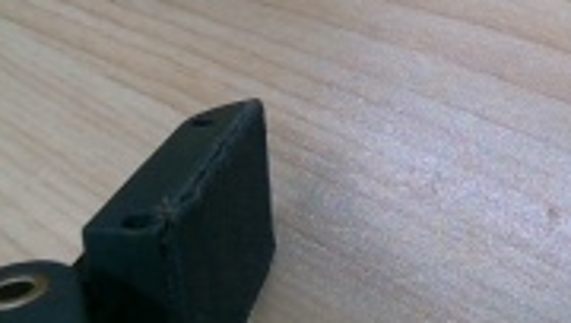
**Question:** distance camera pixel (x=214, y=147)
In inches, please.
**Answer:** 3.2in

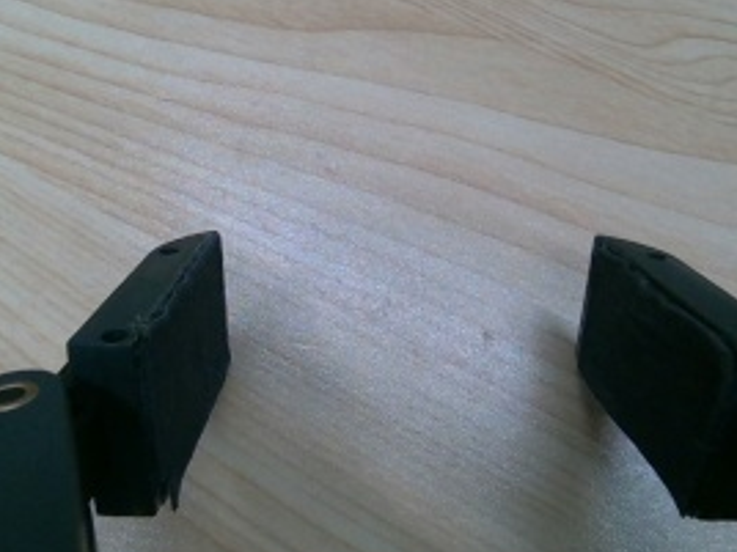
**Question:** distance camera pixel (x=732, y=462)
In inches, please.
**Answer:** 2.6in

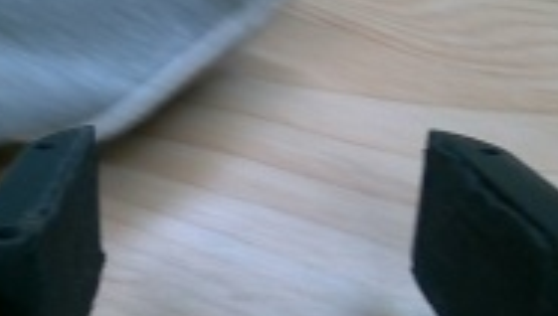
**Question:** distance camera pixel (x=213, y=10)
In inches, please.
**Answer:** 5.3in

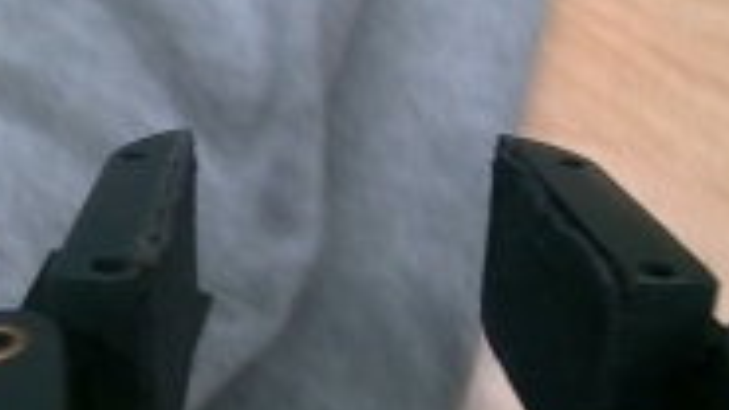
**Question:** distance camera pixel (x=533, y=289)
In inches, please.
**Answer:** 3.5in

